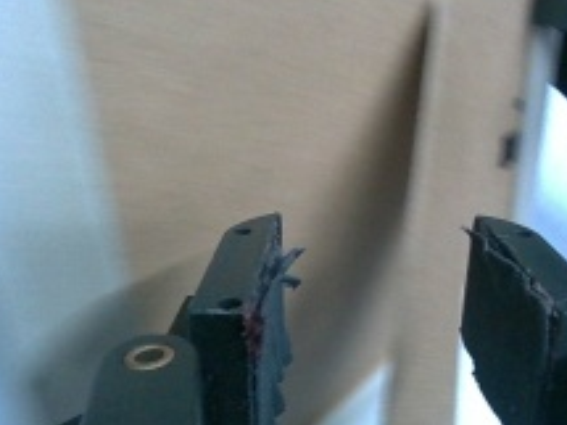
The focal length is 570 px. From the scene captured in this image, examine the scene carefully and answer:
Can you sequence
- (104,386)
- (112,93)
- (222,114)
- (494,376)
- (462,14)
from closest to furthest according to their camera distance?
(104,386) → (494,376) → (112,93) → (222,114) → (462,14)

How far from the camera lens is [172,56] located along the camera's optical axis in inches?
5.29

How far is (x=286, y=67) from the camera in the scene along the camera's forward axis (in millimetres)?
159

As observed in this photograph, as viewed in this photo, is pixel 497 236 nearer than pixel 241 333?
No

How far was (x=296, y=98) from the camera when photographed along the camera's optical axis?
166 mm

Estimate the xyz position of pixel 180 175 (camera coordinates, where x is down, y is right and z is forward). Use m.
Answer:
(-0.009, -0.025, 0.141)

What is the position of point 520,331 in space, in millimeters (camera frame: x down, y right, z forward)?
(17, 34, 80)

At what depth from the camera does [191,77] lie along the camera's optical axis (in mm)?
139

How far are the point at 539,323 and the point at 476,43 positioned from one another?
0.567 feet

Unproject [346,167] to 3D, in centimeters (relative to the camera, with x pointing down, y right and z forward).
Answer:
(-1.5, 2.1, 19.0)

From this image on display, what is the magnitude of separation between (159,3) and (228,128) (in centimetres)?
3.5

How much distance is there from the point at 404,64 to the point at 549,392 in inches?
5.65

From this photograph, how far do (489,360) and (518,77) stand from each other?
19.7 centimetres

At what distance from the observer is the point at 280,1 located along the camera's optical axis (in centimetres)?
15.2

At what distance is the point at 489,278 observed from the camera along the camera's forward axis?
9.1 centimetres

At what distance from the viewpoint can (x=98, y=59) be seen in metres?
0.121

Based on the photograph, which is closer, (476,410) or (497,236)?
(497,236)

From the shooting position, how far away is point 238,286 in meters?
0.079

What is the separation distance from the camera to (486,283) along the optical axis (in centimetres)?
9.2

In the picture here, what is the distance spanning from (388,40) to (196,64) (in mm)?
76

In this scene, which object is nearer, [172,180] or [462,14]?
[172,180]

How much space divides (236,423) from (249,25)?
10.4 centimetres

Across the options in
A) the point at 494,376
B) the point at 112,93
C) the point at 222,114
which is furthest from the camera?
the point at 222,114
